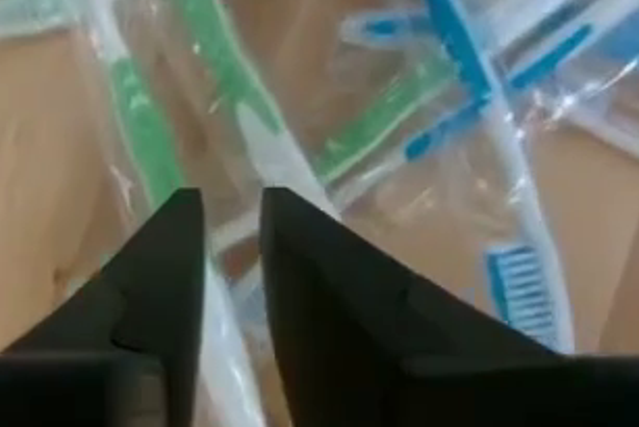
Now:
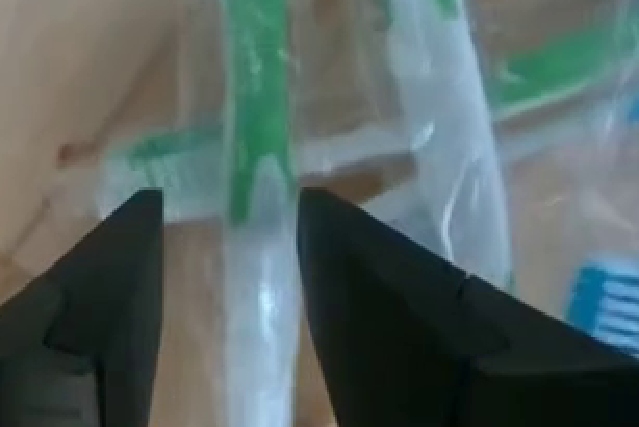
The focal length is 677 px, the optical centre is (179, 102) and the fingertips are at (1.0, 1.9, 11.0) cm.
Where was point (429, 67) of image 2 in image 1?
[273, 167]
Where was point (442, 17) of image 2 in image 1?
[273, 134]
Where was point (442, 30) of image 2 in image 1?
[275, 142]
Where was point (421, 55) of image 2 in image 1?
[267, 161]
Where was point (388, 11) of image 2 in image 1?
[241, 142]
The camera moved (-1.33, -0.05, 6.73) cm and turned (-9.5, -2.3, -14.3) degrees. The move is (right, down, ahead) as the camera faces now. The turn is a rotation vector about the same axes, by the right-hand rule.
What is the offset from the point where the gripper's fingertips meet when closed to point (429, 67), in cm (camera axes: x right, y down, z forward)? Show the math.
In image 1: (273, 167)
Lens distortion: small
Corrected for the turn = (273, 167) rotated by (9.5, 2.3, 14.3) degrees = (295, 80)
Shift in x = 295 - 429 = -134 px
Pixels from centre = 295 - 179 = 116 px
Depth = (focal length * move right - pixels from centre * move ahead) / shift = (677 * (-1.33) - 116 * 6.73) / (-134) = (-900.41 - 780.68) / (-134) = -1681.09 / (-134) = 12.5 cm
Right of the camera = (x - centre x) * depth / focal length = (429 - 179) * 12.5 / 677 = 4.6 cm
Down from the camera = (y - centre y) * depth / focal length = (67 - 102) * 12.5 / 677 = -0.6 cm
From the fingertips = (right, down, depth) - fingertips = (4.6, -0.6, 12.5) - (1.0, 1.9, 11.0) = (3.6, -2.5, 1.5) cm
Between the fingers? no
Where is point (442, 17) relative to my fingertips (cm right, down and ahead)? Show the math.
In image 1: (273, 134)
Lens distortion: small
Corrected for the turn = (273, 134) rotated by (9.5, 2.3, 14.3) degrees = (304, 48)
Shift in x = 304 - 442 = -138 px
Pixels from centre = 304 - 179 = 125 px
Depth = (focal length * move right - pixels from centre * move ahead) / shift = (677 * (-1.33) - 125 * 6.73) / (-138) = (-900.41 - 841.25) / (-138) = -1741.66 / (-138) = 12.6 cm
Right of the camera = (x - centre x) * depth / focal length = (442 - 179) * 12.6 / 677 = 4.9 cm
Down from the camera = (y - centre y) * depth / focal length = (17 - 102) * 12.6 / 677 = -1.6 cm
From the fingertips = (right, down, depth) - fingertips = (4.9, -1.6, 12.6) - (1.0, 1.9, 11.0) = (3.9, -3.5, 1.6) cm
Between the fingers? no
